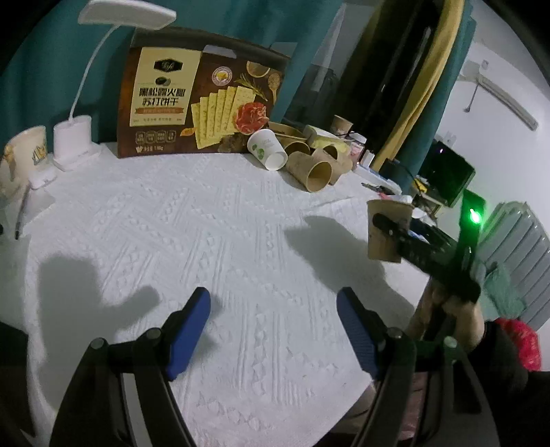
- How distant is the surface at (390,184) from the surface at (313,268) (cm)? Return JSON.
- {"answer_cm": 56.1}
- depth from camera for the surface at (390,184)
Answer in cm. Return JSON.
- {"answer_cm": 64.6}
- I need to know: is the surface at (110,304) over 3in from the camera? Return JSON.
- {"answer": true}
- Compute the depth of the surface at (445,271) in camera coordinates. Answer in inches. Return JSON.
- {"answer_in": 6.6}
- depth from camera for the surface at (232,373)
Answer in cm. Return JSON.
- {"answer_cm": 14.9}
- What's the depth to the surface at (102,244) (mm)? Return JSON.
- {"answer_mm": 184}
